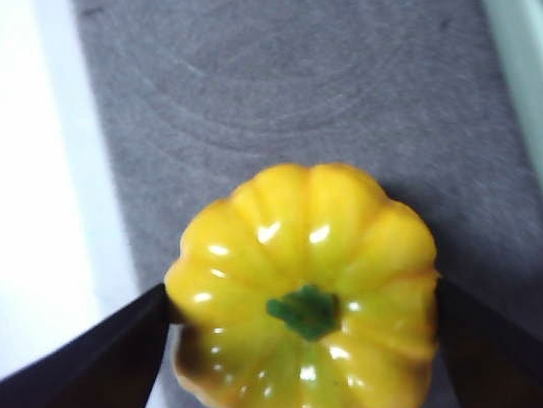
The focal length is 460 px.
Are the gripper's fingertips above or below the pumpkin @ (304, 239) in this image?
below
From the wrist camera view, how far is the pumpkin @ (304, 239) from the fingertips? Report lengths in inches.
0.9 in
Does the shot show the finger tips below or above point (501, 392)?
above
